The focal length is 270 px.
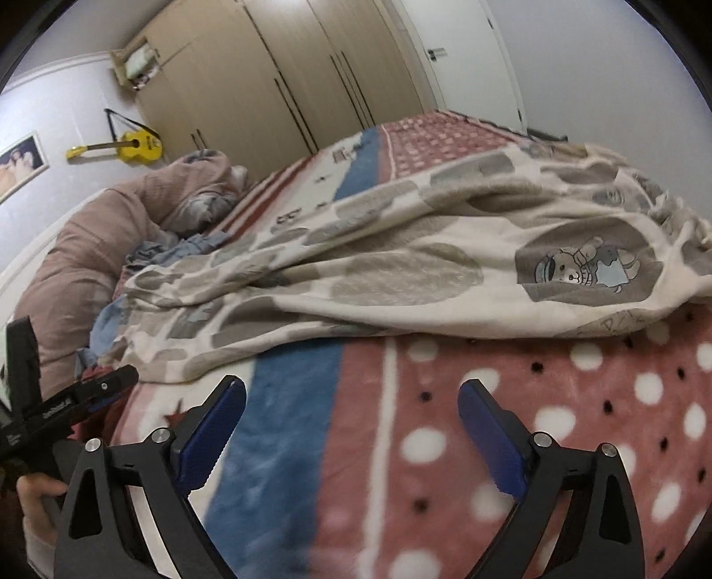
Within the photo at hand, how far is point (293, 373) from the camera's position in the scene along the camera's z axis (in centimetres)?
17.7

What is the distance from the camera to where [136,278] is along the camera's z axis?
0.409 metres

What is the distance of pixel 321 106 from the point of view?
1557 mm

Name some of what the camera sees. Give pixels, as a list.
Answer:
- yellow guitar (129, 147)

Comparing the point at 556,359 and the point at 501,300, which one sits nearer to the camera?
the point at 556,359

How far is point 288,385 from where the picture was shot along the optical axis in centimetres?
17.1

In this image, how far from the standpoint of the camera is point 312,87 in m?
1.456

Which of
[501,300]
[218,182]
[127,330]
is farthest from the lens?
[218,182]

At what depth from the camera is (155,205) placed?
0.703 m

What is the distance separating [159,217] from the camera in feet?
2.489

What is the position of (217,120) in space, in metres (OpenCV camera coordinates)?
(-1.024, -1.414, 1.590)

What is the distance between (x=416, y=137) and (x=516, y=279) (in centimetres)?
64.1

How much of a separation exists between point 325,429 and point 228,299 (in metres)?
0.217

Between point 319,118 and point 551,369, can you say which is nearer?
point 551,369

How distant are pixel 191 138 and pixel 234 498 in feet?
8.132

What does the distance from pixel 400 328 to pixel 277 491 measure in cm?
11.3

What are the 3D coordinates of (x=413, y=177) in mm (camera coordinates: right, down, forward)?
(89, -178, 351)

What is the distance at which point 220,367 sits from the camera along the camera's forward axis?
0.216m
